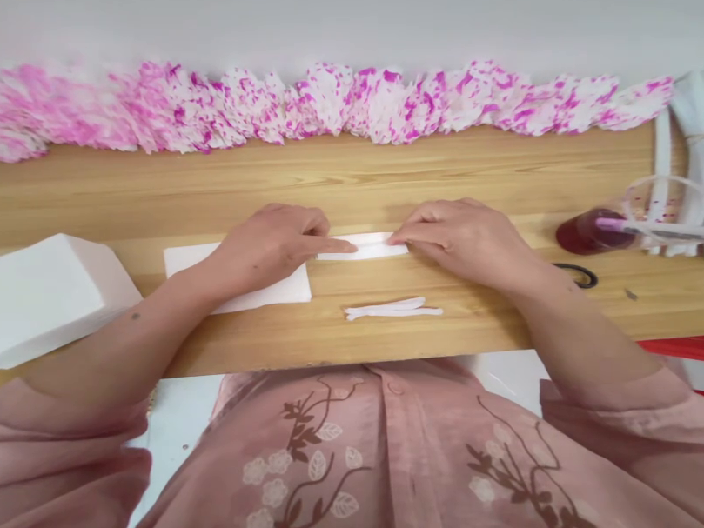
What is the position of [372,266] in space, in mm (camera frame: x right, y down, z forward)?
(20, 3, 283)

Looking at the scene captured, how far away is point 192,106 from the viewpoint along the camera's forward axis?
26.5cm

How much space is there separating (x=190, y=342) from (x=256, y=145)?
290 millimetres

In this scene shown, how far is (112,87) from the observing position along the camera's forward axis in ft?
0.767

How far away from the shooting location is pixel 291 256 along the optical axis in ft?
0.717

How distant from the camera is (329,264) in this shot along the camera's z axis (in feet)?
0.919

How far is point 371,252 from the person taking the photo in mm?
284

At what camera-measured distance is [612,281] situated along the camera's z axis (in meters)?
0.293

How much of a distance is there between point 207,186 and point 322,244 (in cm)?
18.1

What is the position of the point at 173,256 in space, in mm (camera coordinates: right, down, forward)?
(-182, -10, 271)

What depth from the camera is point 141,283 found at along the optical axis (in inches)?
10.39

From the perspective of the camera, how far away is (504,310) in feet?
0.910

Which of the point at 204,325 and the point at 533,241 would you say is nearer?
the point at 204,325

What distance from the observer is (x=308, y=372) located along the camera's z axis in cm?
27.4

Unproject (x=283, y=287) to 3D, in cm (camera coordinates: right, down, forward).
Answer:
(-6.9, 3.1, 26.7)

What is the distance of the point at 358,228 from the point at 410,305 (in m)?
0.119

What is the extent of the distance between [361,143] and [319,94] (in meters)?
0.073

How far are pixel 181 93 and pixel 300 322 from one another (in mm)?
309

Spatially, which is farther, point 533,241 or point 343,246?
point 533,241

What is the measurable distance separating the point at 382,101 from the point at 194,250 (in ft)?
0.904
